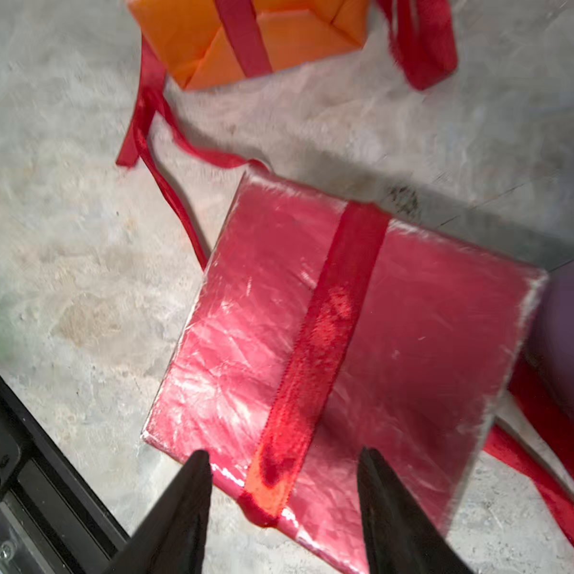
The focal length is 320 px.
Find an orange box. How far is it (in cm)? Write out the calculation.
Position in the image: (219, 42)
Edges: (150, 44), (362, 44)
Size in the image = 362 − 150 = 212 px
Real size ≈ 13.9 cm
Depth = focal length × real size ÷ size in the image = 320 × 13.9 ÷ 212 = 21.0 cm
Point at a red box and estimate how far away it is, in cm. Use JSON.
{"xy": [448, 307], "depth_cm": 12.7}
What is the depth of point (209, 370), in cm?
14.4
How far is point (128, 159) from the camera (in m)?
0.254
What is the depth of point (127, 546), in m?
0.062
